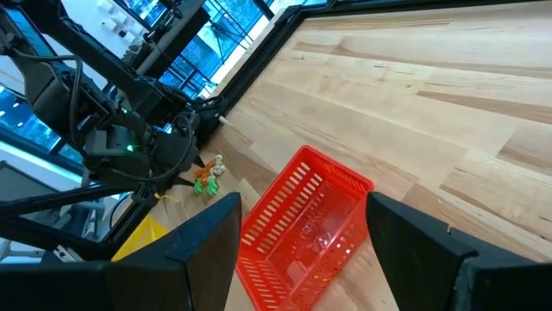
Prompt: Estimate how far the spot at <15, 80> lies from the red basket at <336, 168> in the physical scene. Give it in meters.
Response: 3.102 meters

Prompt: When you look at this photo, can you tell me which of the two, the red basket at <336, 168> or the spot at <195, 28>, is positioned farther away from the camera that took it?
Response: The spot at <195, 28>

Prompt: Depth estimate for the spot at <65, 59>, please. Give it in meters.
Response: 0.386 meters

Prompt: Which one is more in the foreground, the spot at <15, 80> or the spot at <477, 206>?
Response: The spot at <477, 206>

Prompt: Next: the spot at <21, 126> or the spot at <178, 238>, which is closer to the camera?
Response: The spot at <178, 238>

Prompt: Estimate the distance that separates the spot at <178, 238> and the spot at <65, 59>. Give it in meters.
Response: 0.449 meters

Prompt: From this vantage point, how far off is the spot at <358, 54> in meters?
Response: 0.452 meters

